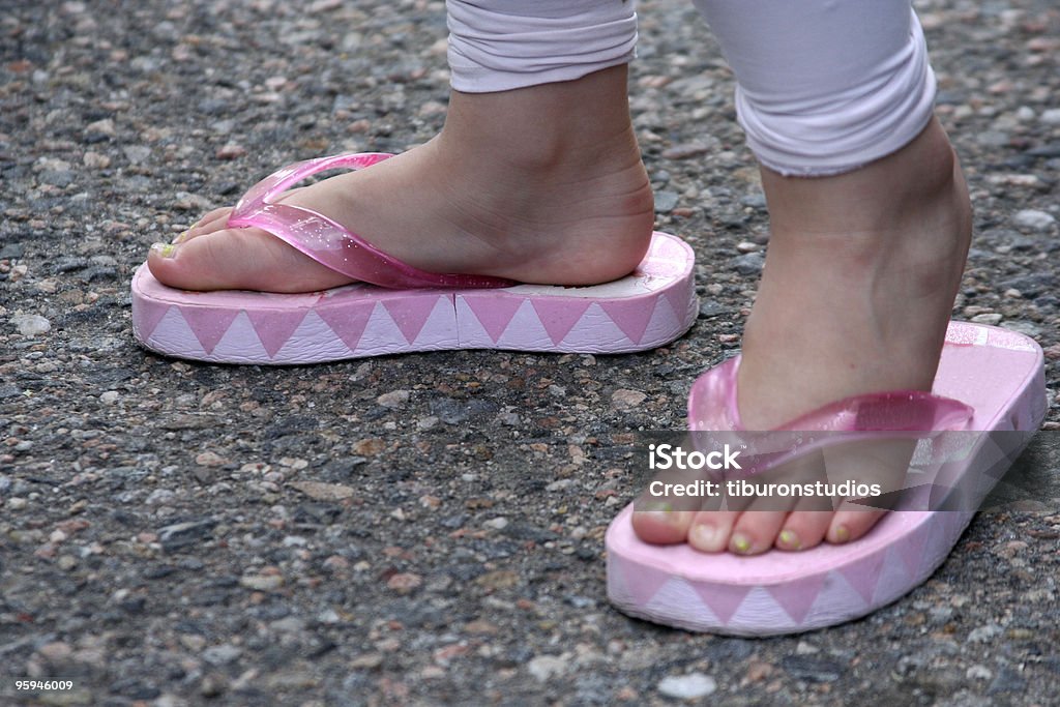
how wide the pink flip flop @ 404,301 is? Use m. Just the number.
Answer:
0.066
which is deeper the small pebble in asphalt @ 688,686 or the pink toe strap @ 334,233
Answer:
pink toe strap
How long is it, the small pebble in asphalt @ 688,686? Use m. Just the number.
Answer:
0.015
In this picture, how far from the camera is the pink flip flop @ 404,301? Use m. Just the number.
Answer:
0.644
